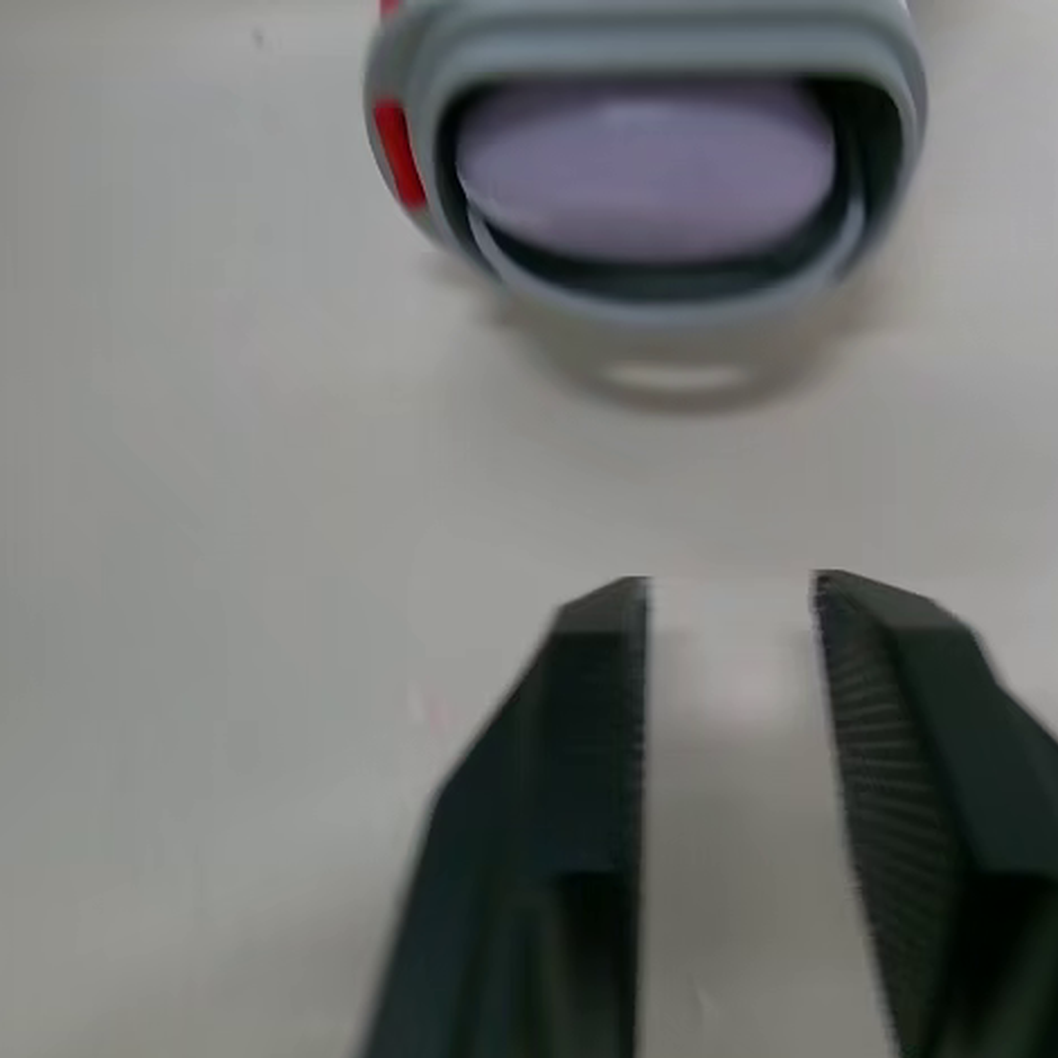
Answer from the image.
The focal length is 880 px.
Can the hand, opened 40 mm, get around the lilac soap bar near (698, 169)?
Yes
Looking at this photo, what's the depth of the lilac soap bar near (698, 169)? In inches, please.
Close to 4.0 in.
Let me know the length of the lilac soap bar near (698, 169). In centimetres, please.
Approximately 4.5 cm.
